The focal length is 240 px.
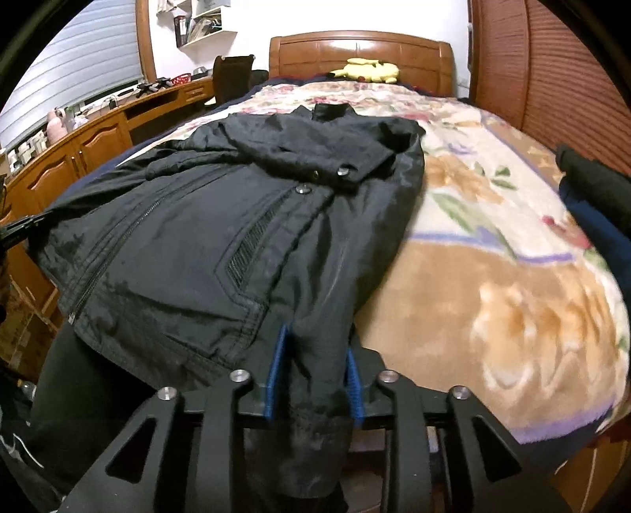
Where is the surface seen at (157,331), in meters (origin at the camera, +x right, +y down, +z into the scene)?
(-0.086, 0.033, 0.116)

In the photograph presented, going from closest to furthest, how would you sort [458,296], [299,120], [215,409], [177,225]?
[215,409] < [458,296] < [177,225] < [299,120]

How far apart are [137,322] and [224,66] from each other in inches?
62.48

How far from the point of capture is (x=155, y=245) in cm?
15.4

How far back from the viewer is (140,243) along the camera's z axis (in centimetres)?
15.6

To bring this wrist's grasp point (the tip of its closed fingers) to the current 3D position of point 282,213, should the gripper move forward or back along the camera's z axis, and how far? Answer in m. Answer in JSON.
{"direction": "forward", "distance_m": 0.040}

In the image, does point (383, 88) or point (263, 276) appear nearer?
point (263, 276)

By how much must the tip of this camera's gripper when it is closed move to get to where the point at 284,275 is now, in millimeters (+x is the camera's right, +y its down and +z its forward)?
(-16, -35, 4)

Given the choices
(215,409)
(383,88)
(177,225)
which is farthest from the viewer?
(383,88)

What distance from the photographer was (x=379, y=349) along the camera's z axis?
0.111 m

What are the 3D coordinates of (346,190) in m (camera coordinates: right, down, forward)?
(0.029, -0.068, 0.200)

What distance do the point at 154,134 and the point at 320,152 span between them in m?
1.653

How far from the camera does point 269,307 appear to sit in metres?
0.122

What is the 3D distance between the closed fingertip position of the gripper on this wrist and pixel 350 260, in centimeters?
4.7

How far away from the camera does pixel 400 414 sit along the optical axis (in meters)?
0.060

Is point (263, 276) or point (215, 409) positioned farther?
point (263, 276)

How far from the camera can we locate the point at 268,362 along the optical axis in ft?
0.281

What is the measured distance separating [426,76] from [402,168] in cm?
182.9

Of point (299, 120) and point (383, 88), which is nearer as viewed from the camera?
point (299, 120)

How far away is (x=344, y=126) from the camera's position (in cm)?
28.5

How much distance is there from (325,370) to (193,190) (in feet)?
0.677

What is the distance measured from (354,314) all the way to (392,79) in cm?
177.1

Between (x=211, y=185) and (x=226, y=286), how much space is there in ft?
0.456

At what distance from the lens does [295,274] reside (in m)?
0.133

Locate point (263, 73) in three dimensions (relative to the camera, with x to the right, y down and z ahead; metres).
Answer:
(-0.398, -1.598, 1.500)

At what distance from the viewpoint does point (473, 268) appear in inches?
5.34

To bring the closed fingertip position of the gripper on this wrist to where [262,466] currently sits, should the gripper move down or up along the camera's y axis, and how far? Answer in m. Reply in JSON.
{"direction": "down", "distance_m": 0.044}
